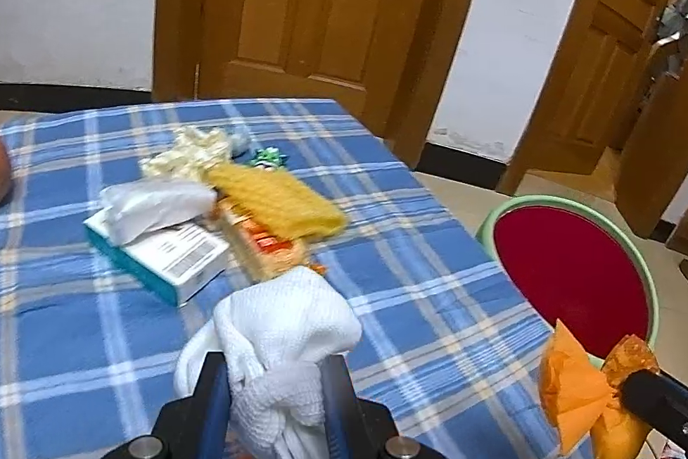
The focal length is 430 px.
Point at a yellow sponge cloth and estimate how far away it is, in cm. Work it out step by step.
Pixel: (276, 198)
Opposite edges: (224, 162), (327, 236)
Size in pixels = √((327 - 224)² + (236 - 162)²) = 127 px
Actual size ≈ 9.1 cm
Distance = focal length · actual size / size in pixels = 430 · 9.1 / 127 = 30.8 cm
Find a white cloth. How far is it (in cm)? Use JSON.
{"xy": [271, 331], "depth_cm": 10.9}
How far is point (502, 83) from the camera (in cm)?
124.7
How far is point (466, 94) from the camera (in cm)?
130.3
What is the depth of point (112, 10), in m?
1.212
